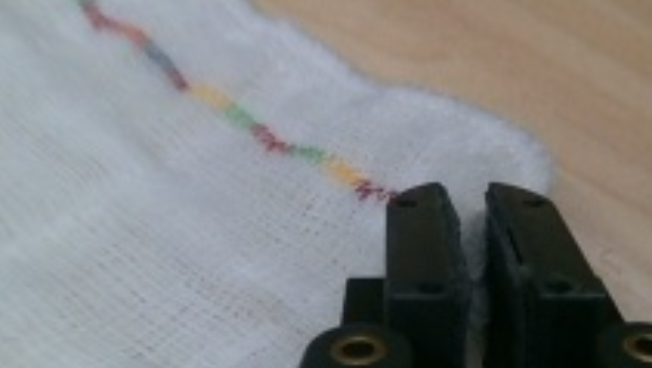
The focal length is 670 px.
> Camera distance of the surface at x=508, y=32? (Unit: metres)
Somewhere near 0.161 m.
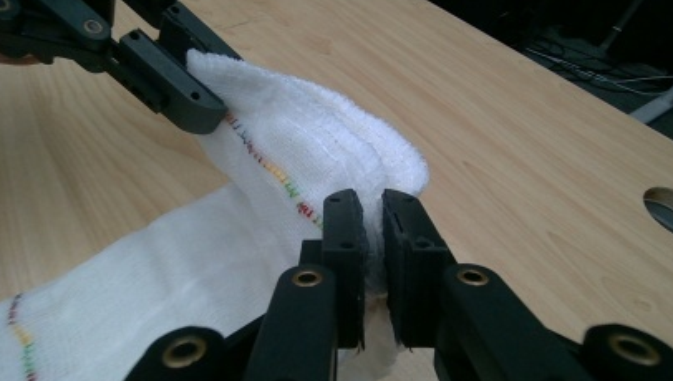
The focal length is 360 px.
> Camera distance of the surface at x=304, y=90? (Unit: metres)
Somewhere near 0.125 m.
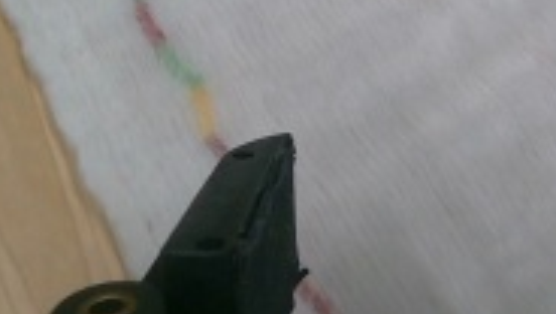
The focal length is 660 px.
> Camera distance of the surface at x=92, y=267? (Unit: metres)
Somewhere near 0.138 m.
